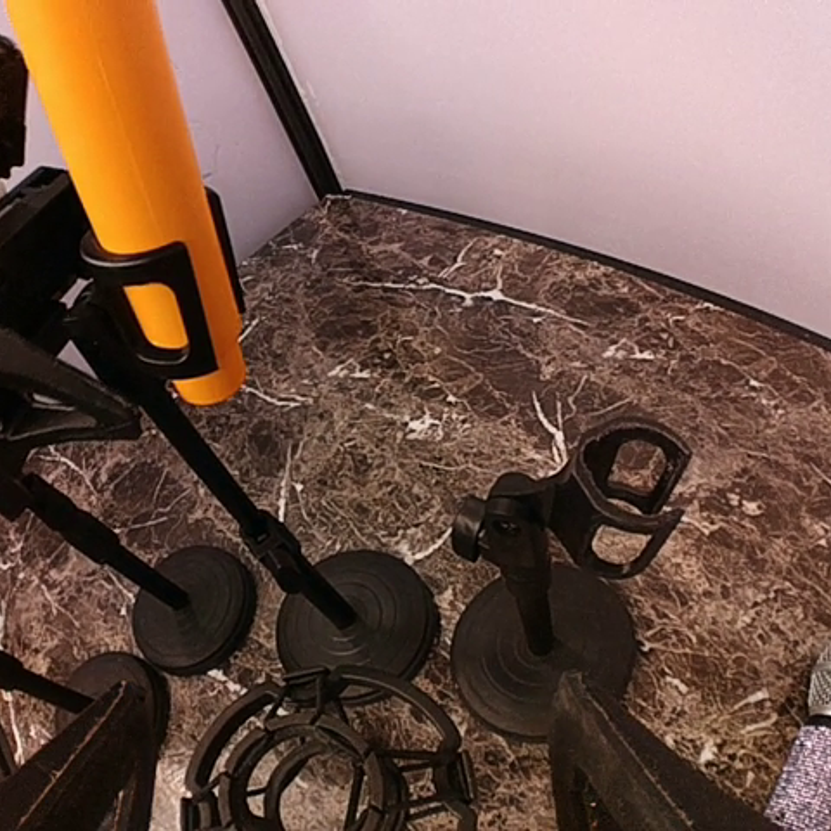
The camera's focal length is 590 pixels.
Laying a cloth over one half of the frame, left or right, which half leaves the orange microphone covered? Answer: left
Which way, left or right, is the correct direction to pan the camera to centre the orange microphone? Answer: left
